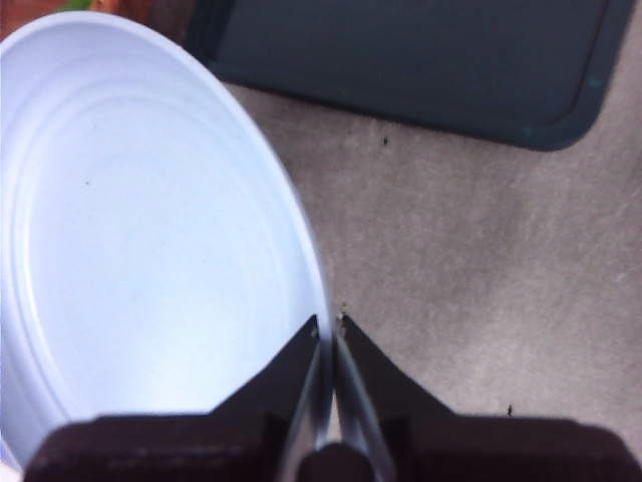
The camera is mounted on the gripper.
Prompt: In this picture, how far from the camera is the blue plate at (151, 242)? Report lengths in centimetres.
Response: 17.5 cm.

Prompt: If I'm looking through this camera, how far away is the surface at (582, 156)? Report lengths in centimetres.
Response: 24.7 cm.

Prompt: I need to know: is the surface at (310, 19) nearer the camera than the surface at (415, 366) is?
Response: No.

